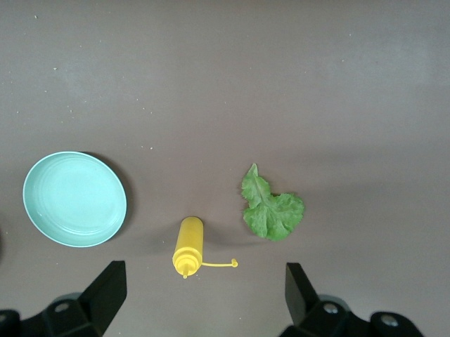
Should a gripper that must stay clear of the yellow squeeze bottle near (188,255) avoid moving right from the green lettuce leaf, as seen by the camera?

no

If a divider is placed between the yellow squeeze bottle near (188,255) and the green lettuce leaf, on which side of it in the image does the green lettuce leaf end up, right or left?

right

